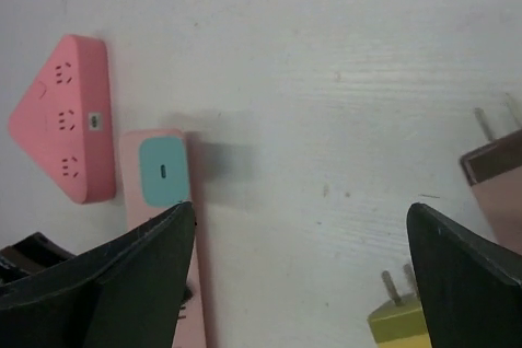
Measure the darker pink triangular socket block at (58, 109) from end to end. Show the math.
Real span ≈ 12.9 cm
Edges: (55, 48), (64, 192)
Span in the image = √((64 − 55)² + (192 − 48)²) = 144 px
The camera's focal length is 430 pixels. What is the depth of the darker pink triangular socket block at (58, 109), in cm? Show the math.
Distance = focal length × real span / span in the image = 430 × 12.9 / 144 = 38.5 cm
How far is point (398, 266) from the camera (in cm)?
22.4
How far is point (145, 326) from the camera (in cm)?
10.4
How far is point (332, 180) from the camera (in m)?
0.246
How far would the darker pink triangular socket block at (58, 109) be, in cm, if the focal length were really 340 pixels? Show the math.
Distance = focal length × real span / span in the image = 340 × 12.9 / 144 = 30.5 cm
